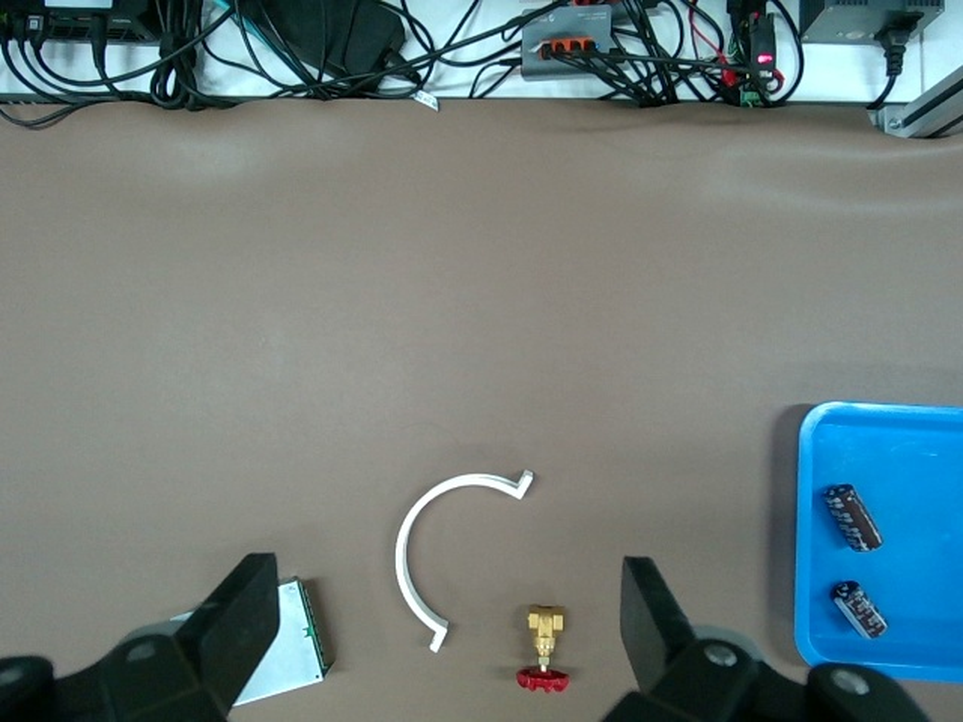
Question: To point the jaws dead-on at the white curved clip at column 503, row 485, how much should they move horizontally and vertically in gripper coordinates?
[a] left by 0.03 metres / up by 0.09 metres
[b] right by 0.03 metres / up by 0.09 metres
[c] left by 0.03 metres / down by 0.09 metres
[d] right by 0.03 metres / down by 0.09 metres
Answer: d

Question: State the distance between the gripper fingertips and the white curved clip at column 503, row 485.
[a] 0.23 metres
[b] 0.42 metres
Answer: b

